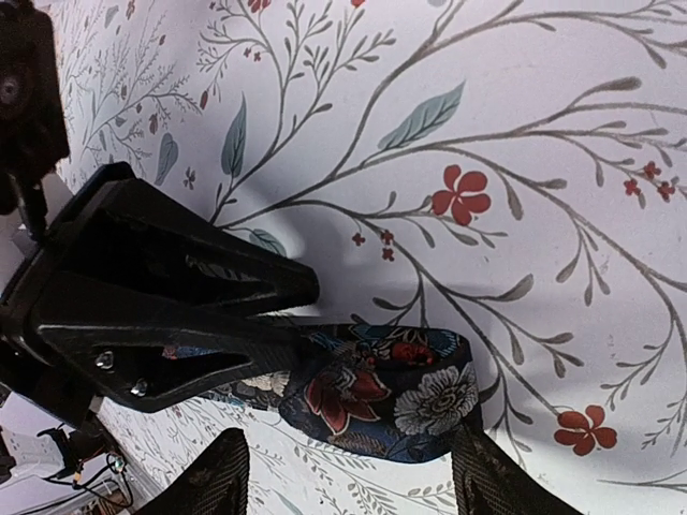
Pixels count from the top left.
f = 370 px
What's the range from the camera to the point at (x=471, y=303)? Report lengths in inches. Around 3.7 inches
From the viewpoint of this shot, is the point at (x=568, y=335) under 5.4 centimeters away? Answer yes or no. No
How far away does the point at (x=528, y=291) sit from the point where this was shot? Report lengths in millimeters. Around 84 millimeters
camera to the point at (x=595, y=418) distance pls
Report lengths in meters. Around 0.077 meters
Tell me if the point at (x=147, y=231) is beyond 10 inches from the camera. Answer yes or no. No
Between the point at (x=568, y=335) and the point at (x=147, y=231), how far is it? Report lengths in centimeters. Around 12.9 centimeters
